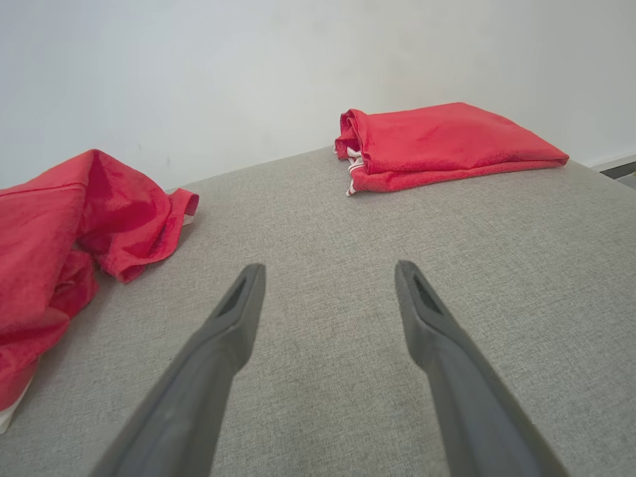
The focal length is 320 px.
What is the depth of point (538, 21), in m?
0.588
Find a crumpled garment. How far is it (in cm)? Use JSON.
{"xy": [17, 264], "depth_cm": 19.0}
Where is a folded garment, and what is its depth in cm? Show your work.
Position in the image: (440, 142)
Endpoints: (336, 153), (538, 136)
Apparent size = sqrt((538 - 336)^2 + (153 - 136)^2) = 203 px
Actual size: about 21.9 cm
Distance = focal length * actual size / apparent size = 320 * 21.9 / 203 = 34.5 cm
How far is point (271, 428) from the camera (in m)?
0.162
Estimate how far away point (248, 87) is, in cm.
54.6
